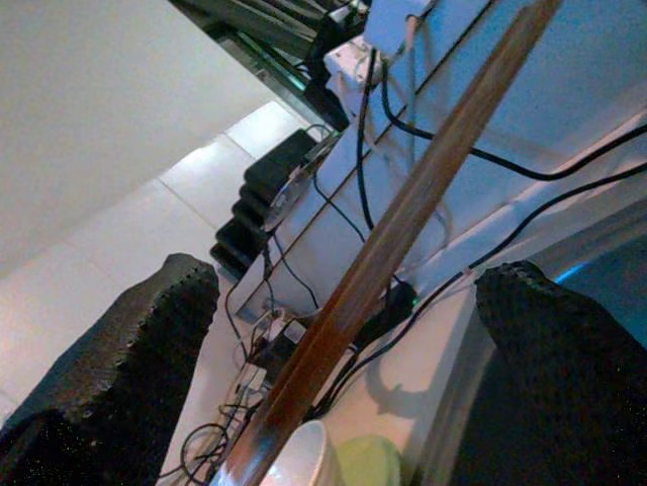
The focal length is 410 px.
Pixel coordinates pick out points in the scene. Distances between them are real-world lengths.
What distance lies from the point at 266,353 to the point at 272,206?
1.109ft

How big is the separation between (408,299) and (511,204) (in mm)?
203

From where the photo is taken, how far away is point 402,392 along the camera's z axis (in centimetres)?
43.6

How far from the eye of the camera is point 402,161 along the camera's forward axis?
0.455 metres

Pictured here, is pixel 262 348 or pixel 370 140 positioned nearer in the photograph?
pixel 370 140

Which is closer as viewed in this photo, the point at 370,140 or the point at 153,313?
the point at 153,313

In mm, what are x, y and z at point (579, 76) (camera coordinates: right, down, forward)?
(209, -131, 328)

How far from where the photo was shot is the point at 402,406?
1.355 ft

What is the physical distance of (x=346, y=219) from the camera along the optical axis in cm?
56.1

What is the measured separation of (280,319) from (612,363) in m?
0.757

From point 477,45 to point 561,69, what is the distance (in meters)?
0.070

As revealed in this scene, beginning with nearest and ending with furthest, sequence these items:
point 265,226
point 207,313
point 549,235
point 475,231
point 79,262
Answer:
point 207,313
point 549,235
point 475,231
point 265,226
point 79,262

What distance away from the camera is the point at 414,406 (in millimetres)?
392

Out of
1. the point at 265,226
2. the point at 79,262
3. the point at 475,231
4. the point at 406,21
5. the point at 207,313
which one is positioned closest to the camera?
the point at 207,313

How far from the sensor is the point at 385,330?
23.48 inches

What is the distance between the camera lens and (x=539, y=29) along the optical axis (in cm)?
10.7

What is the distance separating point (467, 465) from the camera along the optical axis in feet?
0.968

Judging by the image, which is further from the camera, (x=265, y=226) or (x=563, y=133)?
(x=265, y=226)

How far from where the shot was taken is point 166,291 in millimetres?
78

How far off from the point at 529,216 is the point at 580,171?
0.228ft

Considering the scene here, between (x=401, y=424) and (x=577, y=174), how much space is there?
0.942ft

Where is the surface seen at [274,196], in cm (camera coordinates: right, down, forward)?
(-8.3, -7.2, 70.1)

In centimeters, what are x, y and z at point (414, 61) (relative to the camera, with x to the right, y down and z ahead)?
(8.6, -16.4, 37.6)
